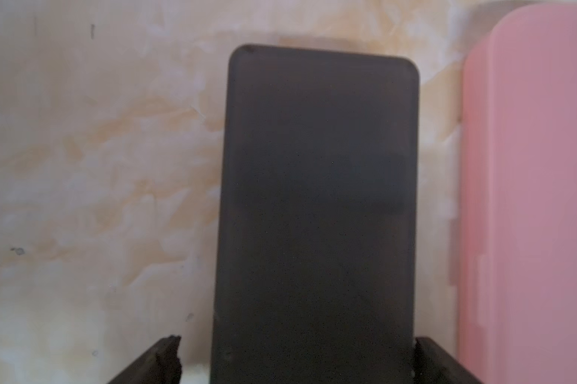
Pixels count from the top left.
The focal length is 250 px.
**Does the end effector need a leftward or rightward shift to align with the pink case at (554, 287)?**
right

